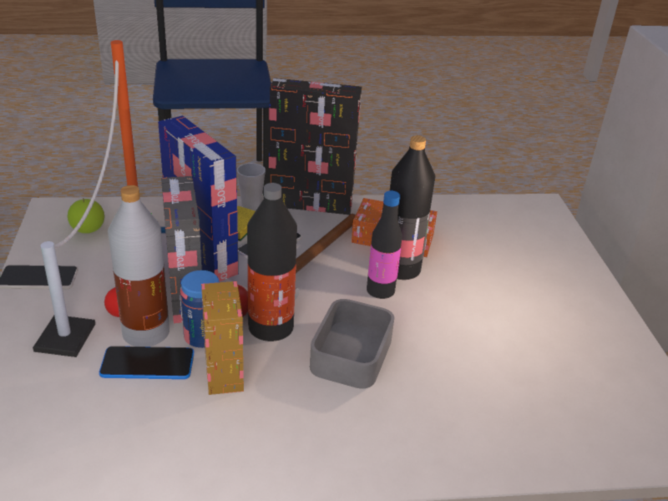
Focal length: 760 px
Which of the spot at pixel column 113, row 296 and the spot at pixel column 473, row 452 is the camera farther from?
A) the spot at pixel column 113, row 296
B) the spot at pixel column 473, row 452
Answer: A
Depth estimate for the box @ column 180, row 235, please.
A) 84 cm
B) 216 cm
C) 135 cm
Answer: C
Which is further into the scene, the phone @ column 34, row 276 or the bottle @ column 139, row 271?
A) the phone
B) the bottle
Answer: A
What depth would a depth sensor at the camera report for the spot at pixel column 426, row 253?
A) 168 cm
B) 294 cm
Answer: A
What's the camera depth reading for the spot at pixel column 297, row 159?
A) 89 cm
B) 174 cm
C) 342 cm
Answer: B
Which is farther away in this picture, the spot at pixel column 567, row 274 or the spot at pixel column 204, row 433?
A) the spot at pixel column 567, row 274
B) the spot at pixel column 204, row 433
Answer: A
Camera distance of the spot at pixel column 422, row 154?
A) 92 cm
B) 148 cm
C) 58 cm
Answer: B
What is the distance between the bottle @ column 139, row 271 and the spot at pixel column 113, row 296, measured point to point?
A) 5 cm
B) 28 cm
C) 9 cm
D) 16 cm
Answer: D
